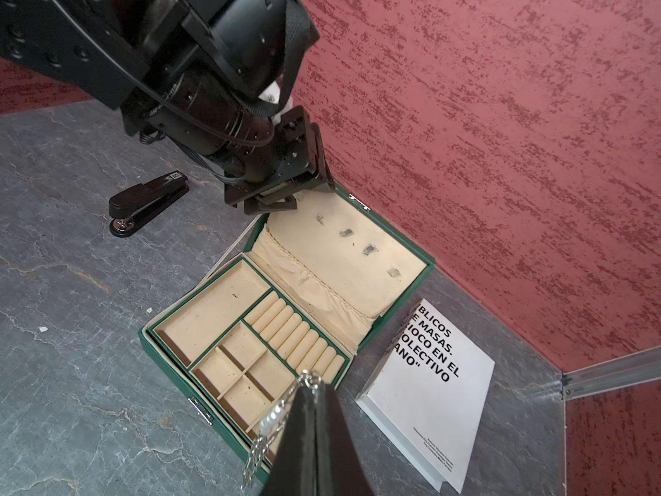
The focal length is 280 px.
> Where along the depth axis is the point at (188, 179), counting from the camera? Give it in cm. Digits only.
54.1
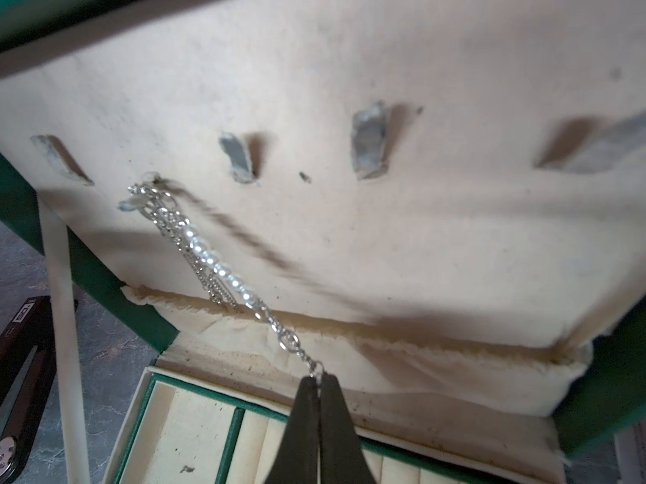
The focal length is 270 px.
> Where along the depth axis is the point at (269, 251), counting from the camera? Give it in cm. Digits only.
10.4
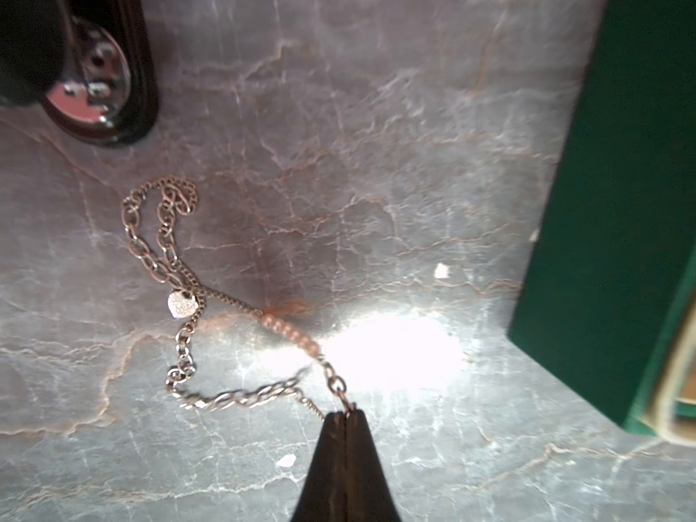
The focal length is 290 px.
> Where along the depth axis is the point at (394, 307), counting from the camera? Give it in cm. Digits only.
13.5
